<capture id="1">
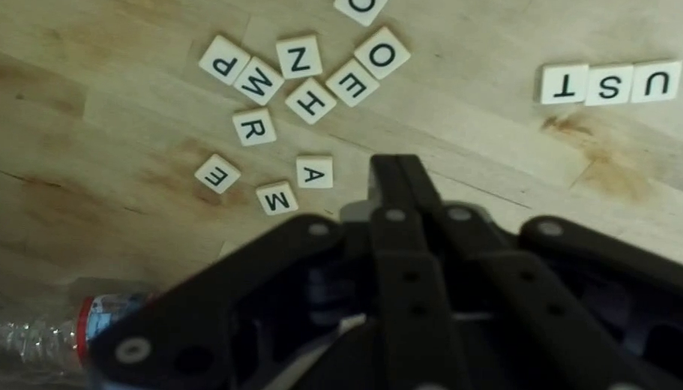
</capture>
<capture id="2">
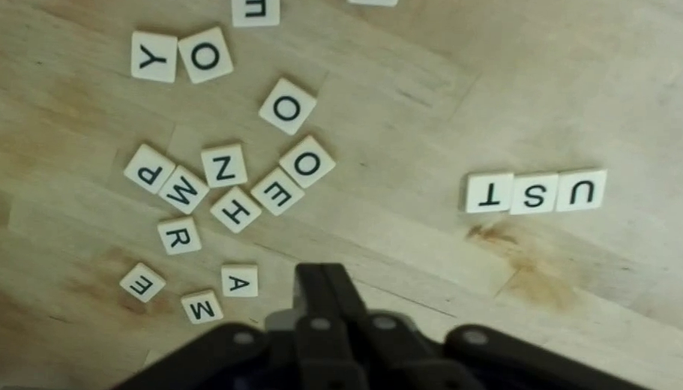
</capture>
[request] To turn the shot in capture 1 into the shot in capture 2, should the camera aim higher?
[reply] yes
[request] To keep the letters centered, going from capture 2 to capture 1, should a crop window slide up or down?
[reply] up
